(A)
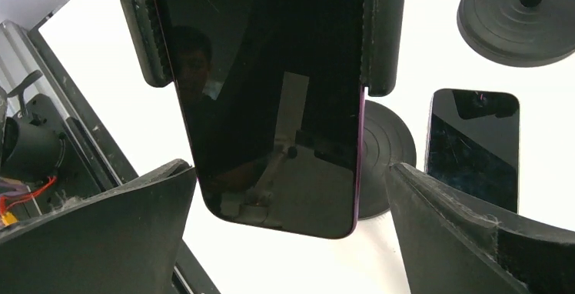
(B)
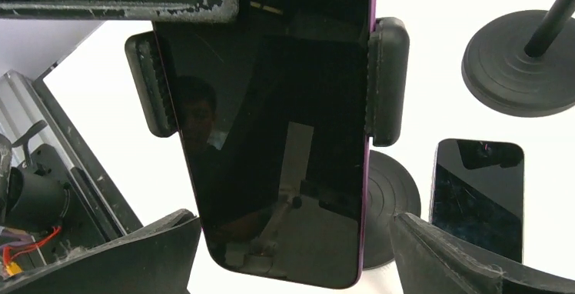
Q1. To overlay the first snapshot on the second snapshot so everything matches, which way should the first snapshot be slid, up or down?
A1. down

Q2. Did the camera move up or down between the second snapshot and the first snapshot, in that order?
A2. down

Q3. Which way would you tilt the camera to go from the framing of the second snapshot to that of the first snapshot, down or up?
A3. down

